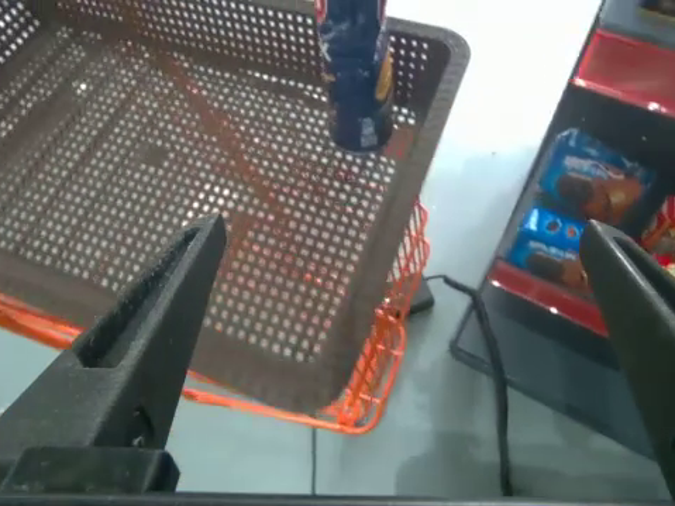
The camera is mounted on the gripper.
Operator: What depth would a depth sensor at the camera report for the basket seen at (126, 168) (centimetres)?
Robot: about 48 centimetres
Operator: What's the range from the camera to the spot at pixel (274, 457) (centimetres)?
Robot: about 106 centimetres
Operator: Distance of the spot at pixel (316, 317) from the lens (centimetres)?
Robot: about 39 centimetres
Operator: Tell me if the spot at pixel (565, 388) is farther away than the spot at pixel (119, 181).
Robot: yes
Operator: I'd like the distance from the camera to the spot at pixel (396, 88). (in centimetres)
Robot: about 47 centimetres
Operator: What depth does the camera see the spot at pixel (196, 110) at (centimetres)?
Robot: about 50 centimetres
